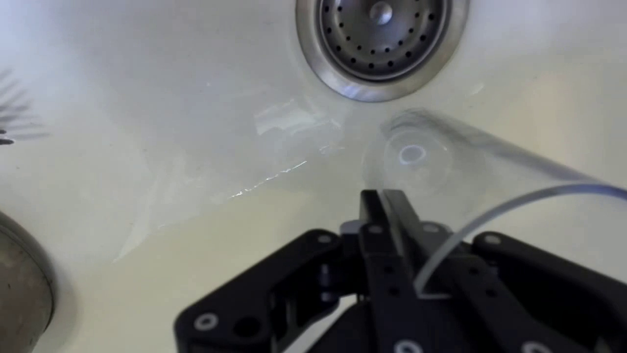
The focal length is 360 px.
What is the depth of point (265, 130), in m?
0.252
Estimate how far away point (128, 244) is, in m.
0.281
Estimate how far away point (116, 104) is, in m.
0.227
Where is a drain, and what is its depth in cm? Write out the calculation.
Location: (377, 44)
Endpoints: (303, 50), (453, 50)
Span in the image = 453 - 303 = 150 px
Actual span: about 10.2 cm
Distance = focal length * actual span / span in the image = 360 * 10.2 / 150 = 24.5 cm
